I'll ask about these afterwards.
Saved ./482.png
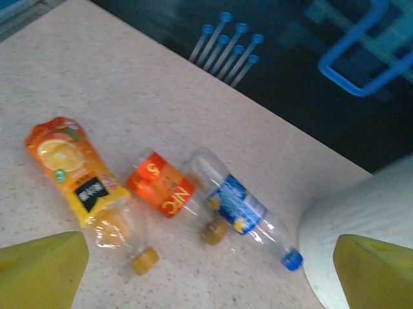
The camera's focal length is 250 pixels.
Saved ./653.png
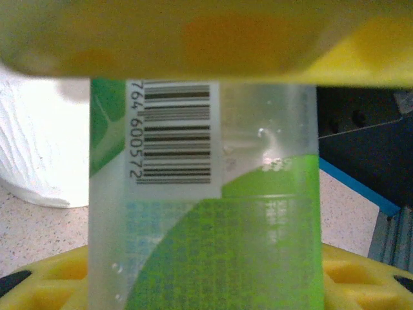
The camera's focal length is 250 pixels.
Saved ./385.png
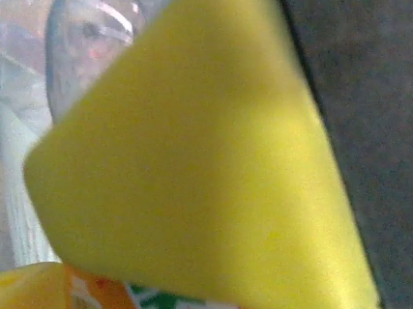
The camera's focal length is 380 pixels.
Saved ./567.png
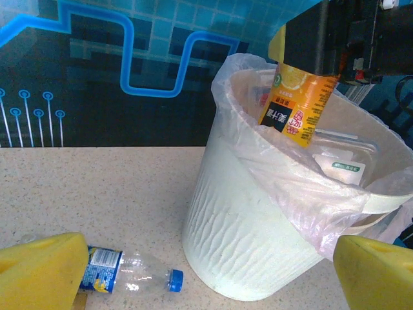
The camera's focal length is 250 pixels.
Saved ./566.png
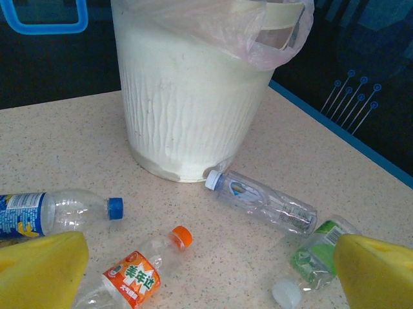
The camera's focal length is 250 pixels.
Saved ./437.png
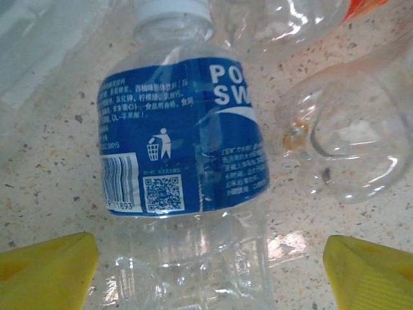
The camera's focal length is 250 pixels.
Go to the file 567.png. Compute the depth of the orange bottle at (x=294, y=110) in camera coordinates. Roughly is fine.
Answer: 26 centimetres
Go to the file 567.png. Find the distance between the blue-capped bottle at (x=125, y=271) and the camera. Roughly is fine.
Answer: 35 centimetres
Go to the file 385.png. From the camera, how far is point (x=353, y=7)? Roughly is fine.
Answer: 3 centimetres
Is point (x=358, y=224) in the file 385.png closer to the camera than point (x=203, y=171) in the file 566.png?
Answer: yes
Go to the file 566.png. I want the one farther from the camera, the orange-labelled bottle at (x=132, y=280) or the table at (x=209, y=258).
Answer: the table
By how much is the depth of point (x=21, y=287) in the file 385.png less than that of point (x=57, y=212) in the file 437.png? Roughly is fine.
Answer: 4 centimetres
